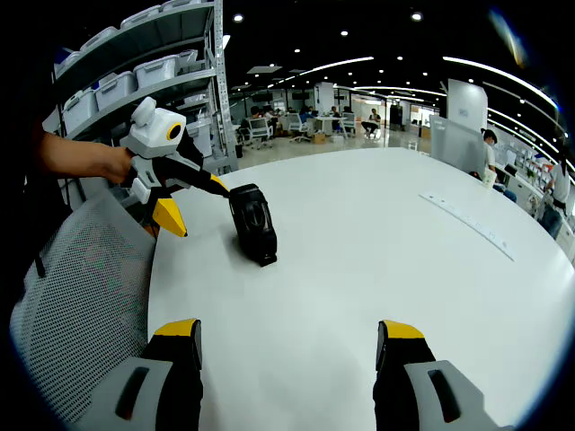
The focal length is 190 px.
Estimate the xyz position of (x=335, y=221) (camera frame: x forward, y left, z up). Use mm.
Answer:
(310, -75, 11)

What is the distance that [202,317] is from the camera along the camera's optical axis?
0.18 meters

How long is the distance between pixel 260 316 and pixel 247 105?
615.2 cm

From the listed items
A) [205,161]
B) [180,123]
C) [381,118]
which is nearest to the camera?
[180,123]

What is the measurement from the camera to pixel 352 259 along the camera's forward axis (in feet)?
0.78

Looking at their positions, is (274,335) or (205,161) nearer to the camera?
(274,335)

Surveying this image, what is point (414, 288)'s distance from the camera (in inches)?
7.45

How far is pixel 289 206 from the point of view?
1.171ft

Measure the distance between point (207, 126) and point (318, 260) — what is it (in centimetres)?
114.9

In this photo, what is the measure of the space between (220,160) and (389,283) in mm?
1061

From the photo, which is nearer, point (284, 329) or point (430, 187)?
point (284, 329)

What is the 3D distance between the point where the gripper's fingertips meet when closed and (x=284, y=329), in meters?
0.06

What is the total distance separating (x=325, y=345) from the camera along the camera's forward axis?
15.2cm

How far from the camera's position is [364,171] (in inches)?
20.14

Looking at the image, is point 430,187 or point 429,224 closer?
point 429,224

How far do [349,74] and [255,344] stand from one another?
21.994ft

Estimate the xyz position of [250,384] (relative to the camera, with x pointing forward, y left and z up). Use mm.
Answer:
(122, 35, -137)

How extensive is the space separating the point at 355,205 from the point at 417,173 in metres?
0.36

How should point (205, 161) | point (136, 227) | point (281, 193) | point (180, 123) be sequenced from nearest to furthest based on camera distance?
point (180, 123) → point (136, 227) → point (281, 193) → point (205, 161)

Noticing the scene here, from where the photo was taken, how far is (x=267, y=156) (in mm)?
3488

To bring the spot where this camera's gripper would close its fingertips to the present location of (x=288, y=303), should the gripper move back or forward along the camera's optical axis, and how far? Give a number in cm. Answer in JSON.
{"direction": "forward", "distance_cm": 6.8}

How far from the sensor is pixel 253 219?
23.2 centimetres

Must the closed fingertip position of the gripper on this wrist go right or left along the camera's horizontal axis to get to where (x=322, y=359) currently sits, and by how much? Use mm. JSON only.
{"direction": "right", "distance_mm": 24}

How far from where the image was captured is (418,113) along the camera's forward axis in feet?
14.31

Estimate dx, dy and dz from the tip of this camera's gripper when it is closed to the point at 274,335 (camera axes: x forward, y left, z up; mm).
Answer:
(39, 20, -43)

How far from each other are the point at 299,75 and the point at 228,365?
672.2 cm

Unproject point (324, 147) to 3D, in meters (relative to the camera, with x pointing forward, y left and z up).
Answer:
(3.795, -0.734, 1.735)
